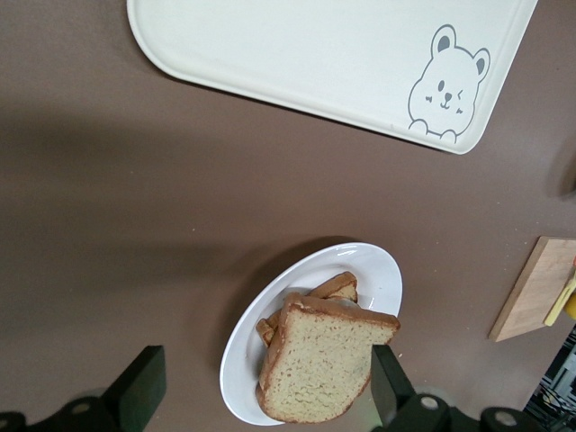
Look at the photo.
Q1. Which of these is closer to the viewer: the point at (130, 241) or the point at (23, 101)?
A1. It's the point at (23, 101).

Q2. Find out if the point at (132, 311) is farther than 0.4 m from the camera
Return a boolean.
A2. false

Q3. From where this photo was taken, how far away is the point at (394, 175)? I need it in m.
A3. I'd estimate 0.364 m.

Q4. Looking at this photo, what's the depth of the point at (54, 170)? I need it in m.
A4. It's 0.204 m away.

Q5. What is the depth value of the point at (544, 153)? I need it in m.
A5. The depth is 0.525 m.

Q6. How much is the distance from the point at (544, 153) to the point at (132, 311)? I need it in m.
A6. Around 0.596 m.

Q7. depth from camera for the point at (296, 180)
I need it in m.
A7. It's about 0.300 m away.

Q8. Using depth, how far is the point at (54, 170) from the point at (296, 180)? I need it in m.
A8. Estimated: 0.174 m.

